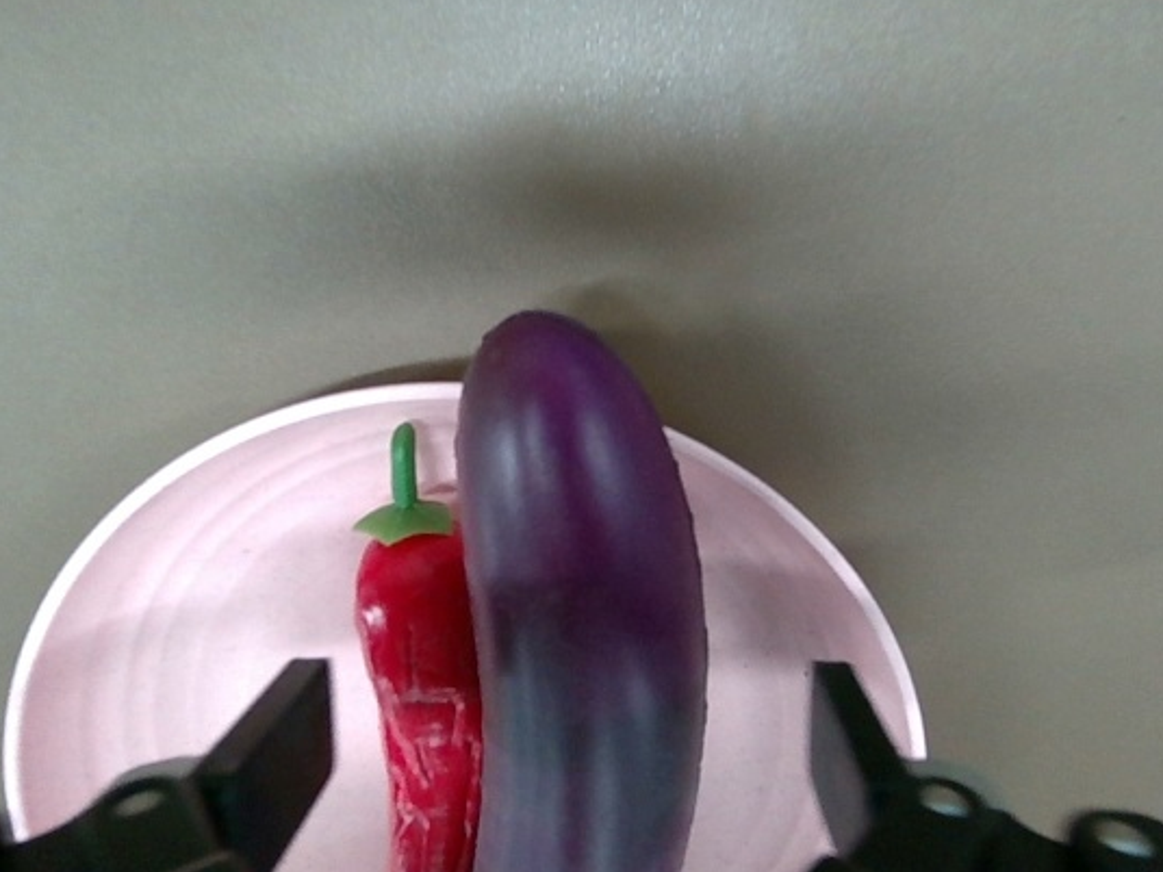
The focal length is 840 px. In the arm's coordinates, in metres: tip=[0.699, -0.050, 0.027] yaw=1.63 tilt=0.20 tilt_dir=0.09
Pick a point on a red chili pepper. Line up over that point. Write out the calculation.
Red chili pepper: pixel (422, 682)
Going straight down, the gripper lands at: (574, 683)
Error right in the picture ≈ -0.028 m
Error up in the picture ≈ 0.006 m
Picture right, in the arm's axes = (cos(yaw), sin(yaw)) = (cos(1.63), sin(1.63)) = (-0.059, 0.998)
Picture up, in the arm's axes = (-sin(yaw), cos(yaw)) = (-0.998, -0.059)
Move = error right × picture right + error up × picture up = -0.028 × (-0.059, 0.998) + 0.006 × (-0.998, -0.059) = (-0.004, -0.028) m
Goal = tip + move = (0.699, -0.050) + (-0.004, -0.028) = (0.695, -0.078) m
Length of the move = √((-0.004)² + (-0.028)²) = 0.028 m
Lined up to begin with (within 0.02 m)? 0.028 ≥ 0.02, so no
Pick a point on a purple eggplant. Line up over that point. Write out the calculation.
Purple eggplant: pixel (578, 595)
Going straight down, the gripper lands at: (574, 683)
Error right in the picture ≈ 0.004 m
Error up in the picture ≈ 0.042 m
Picture right, in the arm's axes = (cos(yaw), sin(yaw)) = (cos(1.63), sin(1.63)) = (-0.059, 0.998)
Picture up, in the arm's axes = (-sin(yaw), cos(yaw)) = (-0.998, -0.059)
Move = error right × picture right + error up × picture up = 0.004 × (-0.059, 0.998) + 0.042 × (-0.998, -0.059) = (-0.042, 0.002) m
Goal = tip + move = (0.699, -0.050) + (-0.042, 0.002) = (0.657, -0.048) m
Length of the move = √((-0.042)² + 0.002²) = 0.042 m
Lined up to begin with (within 0.02 m)? 0.042 ≥ 0.02, so no
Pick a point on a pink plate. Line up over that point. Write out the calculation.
Pink plate: pixel (187, 595)
Going straight down, the gripper lands at: (574, 683)
Error right in the picture ≈ -0.085 m
Error up in the picture ≈ 0.008 m
Picture right, in the arm's axes = (cos(yaw), sin(yaw)) = (cos(1.63), sin(1.63)) = (-0.059, 0.998)
Picture up, in the arm's axes = (-sin(yaw), cos(yaw)) = (-0.998, -0.059)
Move = error right × picture right + error up × picture up = -0.085 × (-0.059, 0.998) + 0.008 × (-0.998, -0.059) = (-0.003, -0.085) m
Goal = tip + move = (0.699, -0.050) + (-0.003, -0.085) = (0.696, -0.135) m
Length of the move = √((-0.003)² + (-0.085)²) = 0.085 m
Lined up to begin with (within 0.02 m)? 0.085 ≥ 0.02, so no
